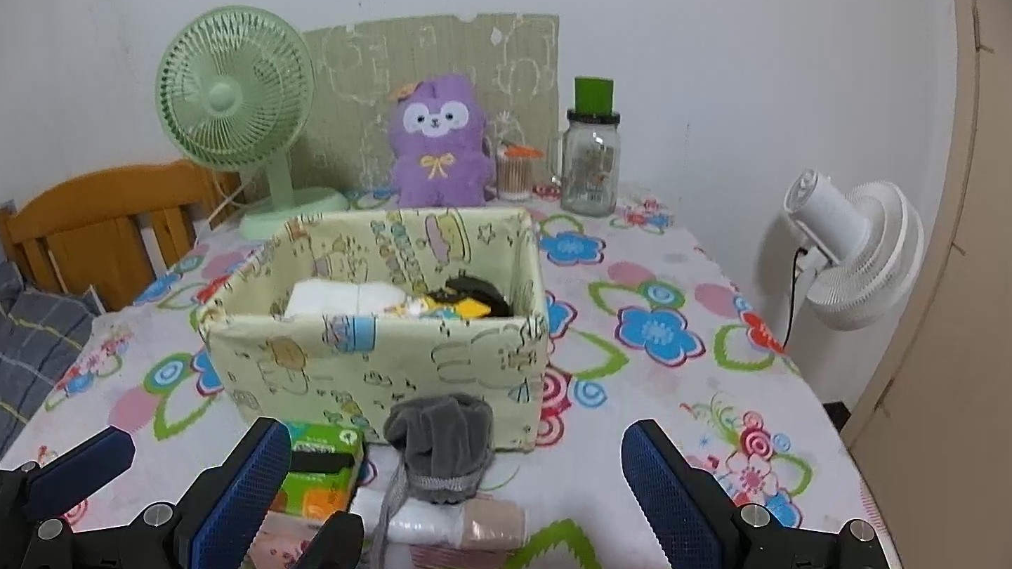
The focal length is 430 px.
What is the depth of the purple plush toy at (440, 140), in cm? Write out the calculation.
True size ~ 13.0 cm
Edges: (391, 143), (485, 139)
Size in pixels = sqrt((485 - 391)**2 + (143 - 139)**2) = 94 px
Depth = focal length * true size / size in pixels = 430 * 13.0 / 94 = 59.5 cm
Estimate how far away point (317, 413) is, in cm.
24.6
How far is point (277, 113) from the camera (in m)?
0.443
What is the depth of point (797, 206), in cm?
52.2
